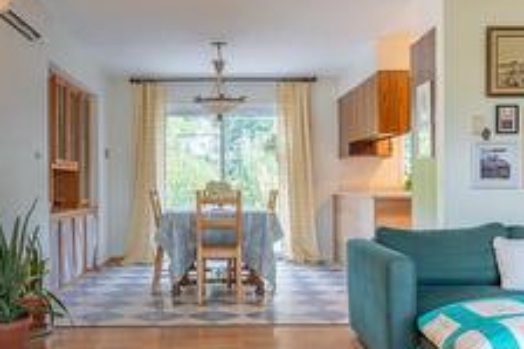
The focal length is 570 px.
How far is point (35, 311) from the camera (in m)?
3.590
